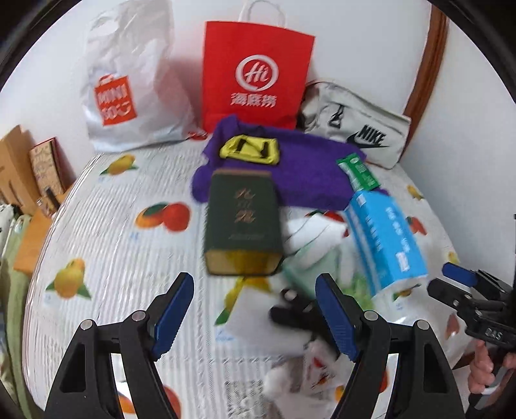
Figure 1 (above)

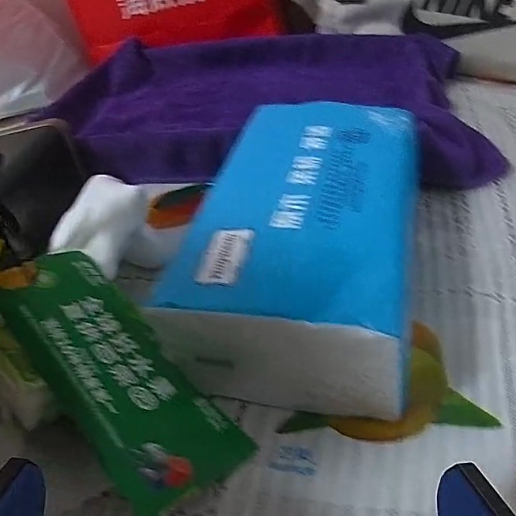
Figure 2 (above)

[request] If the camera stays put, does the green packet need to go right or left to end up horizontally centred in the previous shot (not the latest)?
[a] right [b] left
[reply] [b]
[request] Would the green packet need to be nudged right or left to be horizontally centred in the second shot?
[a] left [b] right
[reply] [b]
